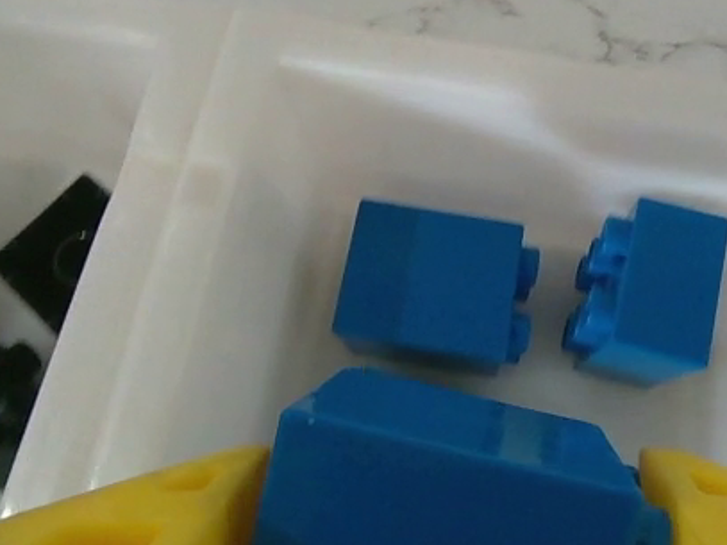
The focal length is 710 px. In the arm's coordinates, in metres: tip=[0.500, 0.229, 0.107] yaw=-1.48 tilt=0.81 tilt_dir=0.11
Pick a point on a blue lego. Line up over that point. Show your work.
Blue lego: pixel (426, 511)
Where the gripper would land: (452, 486)
Error right in the picture ≈ -0.002 m
Error up in the picture ≈ -0.003 m
Picture right, in the arm's axes = (cos(yaw), sin(yaw)) = (cos(-1.48), sin(-1.48)) = (0.091, -0.996)
Picture up, in the arm's axes = (-sin(yaw), cos(yaw)) = (0.996, 0.091)
Move = error right × picture right + error up × picture up = -0.002 × (0.091, -0.996) + (-0.003) × (0.996, 0.091) = (-0.003, 0.002) m
Target = tip + move = (0.500, 0.229) + (-0.003, 0.002) = (0.497, 0.231) m
Distance to move = √((-0.003)² + 0.002²) = 0.004 m
Lined up to begin with (within 0.02 m)? 0.004 < 0.02, so yes
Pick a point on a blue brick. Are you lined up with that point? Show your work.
Blue brick: pixel (434, 279)
Where the gripper would land: (452, 486)
Error right in the picture ≈ -0.005 m
Error up in the picture ≈ 0.043 m
Picture right, in the arm's axes = (cos(yaw), sin(yaw)) = (cos(-1.48), sin(-1.48)) = (0.091, -0.996)
Picture up, in the arm's axes = (-sin(yaw), cos(yaw)) = (0.996, 0.091)
Move = error right × picture right + error up × picture up = -0.005 × (0.091, -0.996) + 0.043 × (0.996, 0.091) = (0.042, 0.009) m
Target = tip + move = (0.500, 0.229) + (0.042, 0.009) = (0.542, 0.238) m
Distance to move = √(0.042² + 0.009²) = 0.043 m
Lined up (within 0.02 m)? 0.043 ≥ 0.02, so no
